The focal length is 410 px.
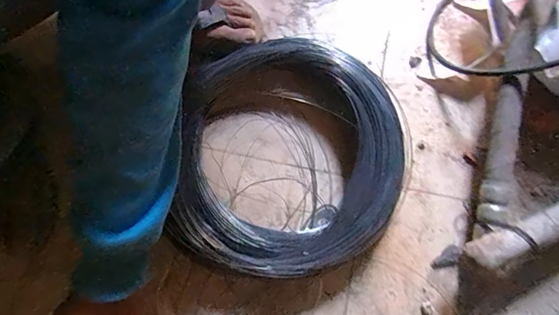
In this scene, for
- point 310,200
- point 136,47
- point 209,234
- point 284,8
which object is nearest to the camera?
point 136,47

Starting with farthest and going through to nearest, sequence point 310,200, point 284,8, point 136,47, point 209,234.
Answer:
point 284,8, point 310,200, point 209,234, point 136,47

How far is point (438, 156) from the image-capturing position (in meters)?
0.552

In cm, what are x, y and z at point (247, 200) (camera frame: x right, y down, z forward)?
(-4.2, 5.7, 53.8)

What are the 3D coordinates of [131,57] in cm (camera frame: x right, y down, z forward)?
(-11.0, -7.4, 30.5)

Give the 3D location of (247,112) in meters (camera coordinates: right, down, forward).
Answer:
(-0.045, -0.063, 0.576)

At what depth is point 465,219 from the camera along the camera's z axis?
515mm

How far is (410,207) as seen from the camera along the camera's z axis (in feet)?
1.738

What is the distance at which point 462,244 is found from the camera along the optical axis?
507 mm

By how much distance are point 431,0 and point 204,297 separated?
54.0cm

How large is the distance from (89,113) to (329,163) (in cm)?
32.1

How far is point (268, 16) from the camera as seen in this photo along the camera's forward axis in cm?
63.1

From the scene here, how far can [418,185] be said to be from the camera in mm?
539

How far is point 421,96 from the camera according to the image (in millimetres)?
580

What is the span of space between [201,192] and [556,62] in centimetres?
45.9

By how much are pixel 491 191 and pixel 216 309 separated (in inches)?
13.86

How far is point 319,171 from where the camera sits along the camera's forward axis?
546 mm

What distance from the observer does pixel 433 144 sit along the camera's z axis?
1.830 ft

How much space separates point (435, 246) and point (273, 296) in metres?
0.212

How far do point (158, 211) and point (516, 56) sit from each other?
0.476m

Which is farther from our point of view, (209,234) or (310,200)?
(310,200)

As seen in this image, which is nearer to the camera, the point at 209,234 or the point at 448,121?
the point at 209,234
